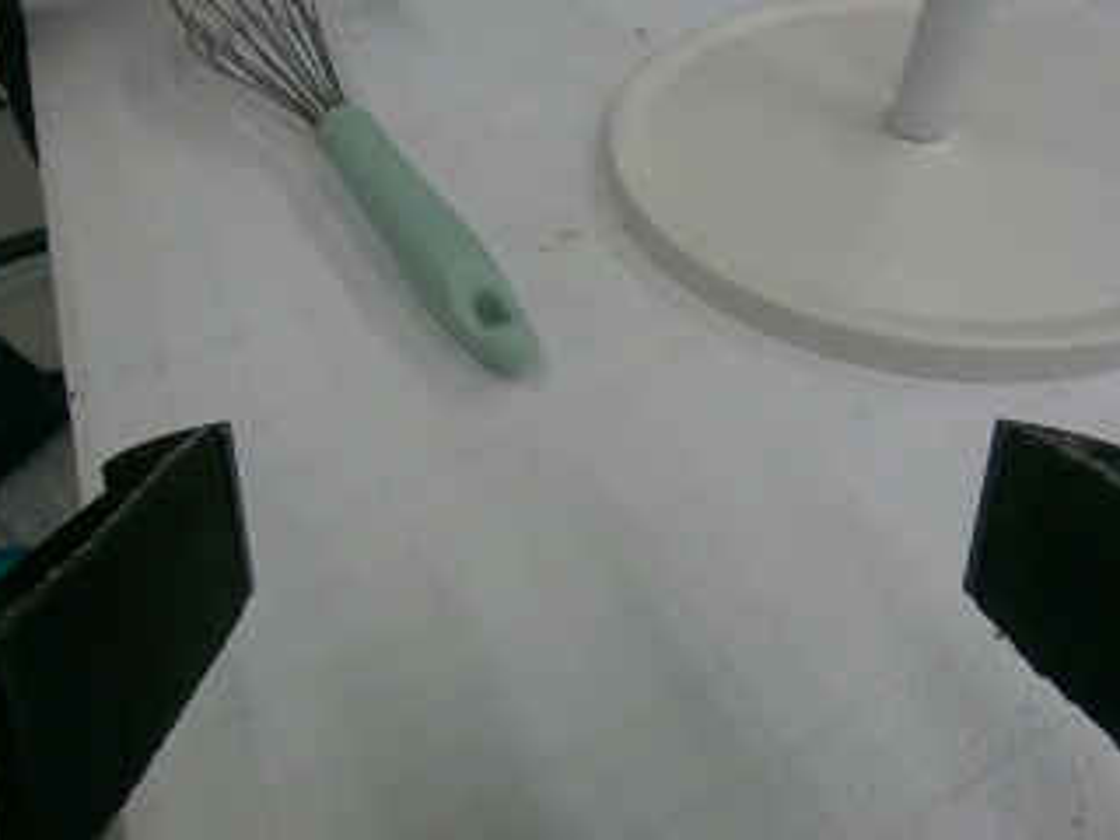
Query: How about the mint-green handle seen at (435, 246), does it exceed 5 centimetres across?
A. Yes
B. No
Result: B
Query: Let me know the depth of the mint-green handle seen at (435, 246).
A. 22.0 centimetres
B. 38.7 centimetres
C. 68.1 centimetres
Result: A
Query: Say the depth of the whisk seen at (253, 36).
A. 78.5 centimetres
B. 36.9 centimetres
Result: B
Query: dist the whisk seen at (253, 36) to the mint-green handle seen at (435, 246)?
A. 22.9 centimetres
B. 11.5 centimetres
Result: A
